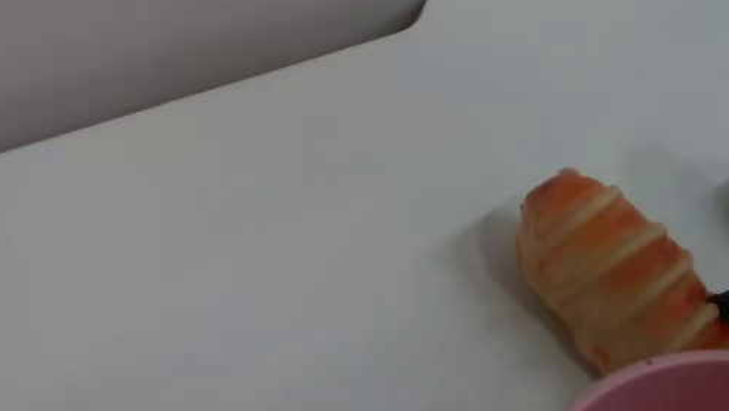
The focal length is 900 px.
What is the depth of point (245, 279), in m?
0.337
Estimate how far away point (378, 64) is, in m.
0.449
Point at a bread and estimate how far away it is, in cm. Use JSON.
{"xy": [611, 272], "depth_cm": 33.8}
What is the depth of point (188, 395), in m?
0.299
